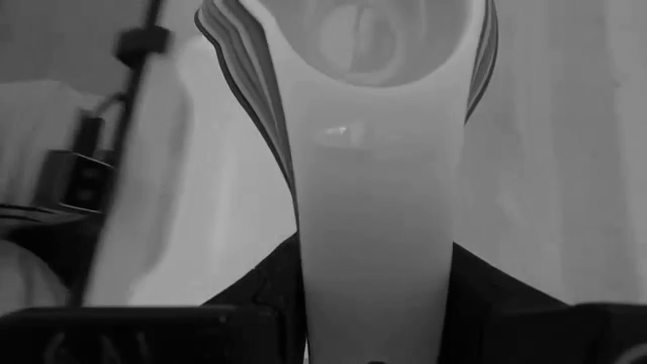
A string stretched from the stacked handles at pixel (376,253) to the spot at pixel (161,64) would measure 0.343 metres.
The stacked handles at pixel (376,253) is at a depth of 0.069 metres.
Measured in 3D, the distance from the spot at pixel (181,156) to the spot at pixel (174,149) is 0.011 metres.
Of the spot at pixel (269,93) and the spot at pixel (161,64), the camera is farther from the spot at pixel (161,64).
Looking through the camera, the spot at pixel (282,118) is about 0.069 metres away.
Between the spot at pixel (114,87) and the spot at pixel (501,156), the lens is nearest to the spot at pixel (501,156).
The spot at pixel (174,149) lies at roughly 0.302 metres from the camera.
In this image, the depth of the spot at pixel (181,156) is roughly 0.298 metres.
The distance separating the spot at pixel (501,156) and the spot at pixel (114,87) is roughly 0.378 metres.
